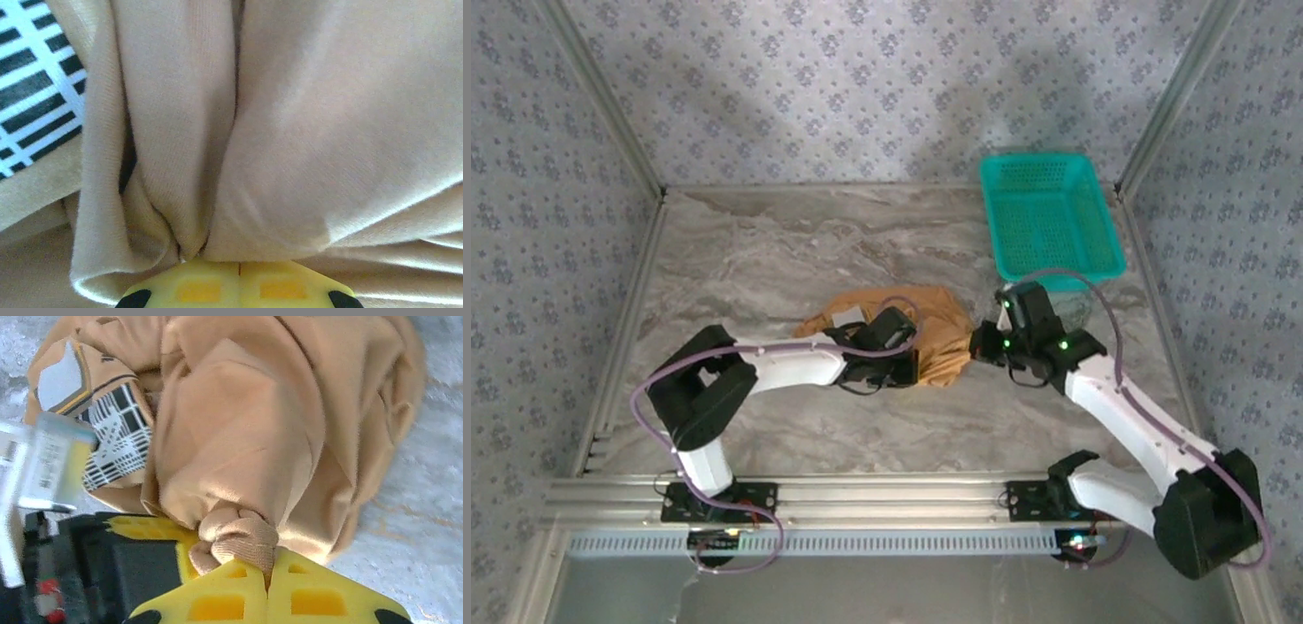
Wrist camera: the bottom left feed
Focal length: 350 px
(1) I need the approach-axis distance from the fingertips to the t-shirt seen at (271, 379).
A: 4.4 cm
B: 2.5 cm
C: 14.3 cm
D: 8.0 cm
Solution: D
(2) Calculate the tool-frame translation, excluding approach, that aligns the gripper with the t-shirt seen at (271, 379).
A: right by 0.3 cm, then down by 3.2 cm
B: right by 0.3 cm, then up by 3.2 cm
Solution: B
